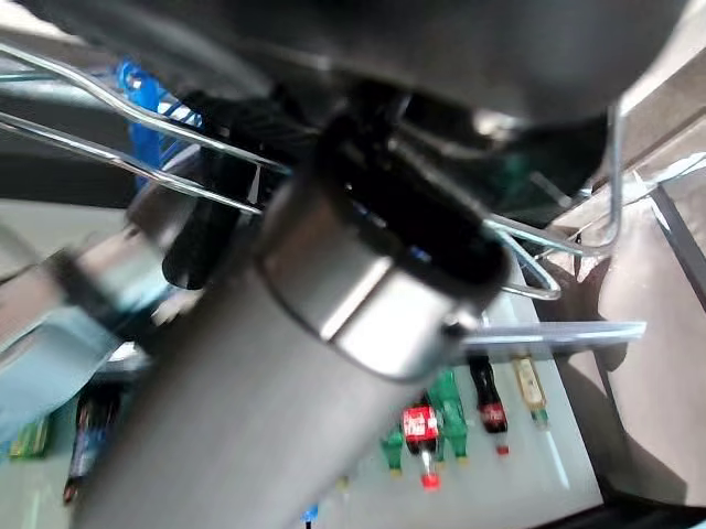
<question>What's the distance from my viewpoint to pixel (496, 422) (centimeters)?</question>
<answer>82.2cm</answer>
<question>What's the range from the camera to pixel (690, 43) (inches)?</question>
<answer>28.4in</answer>
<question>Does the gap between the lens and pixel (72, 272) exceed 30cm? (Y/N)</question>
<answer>N</answer>
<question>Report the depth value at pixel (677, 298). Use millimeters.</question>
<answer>915mm</answer>
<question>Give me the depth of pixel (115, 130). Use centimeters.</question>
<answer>60.6cm</answer>
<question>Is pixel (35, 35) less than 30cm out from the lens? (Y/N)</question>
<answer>N</answer>
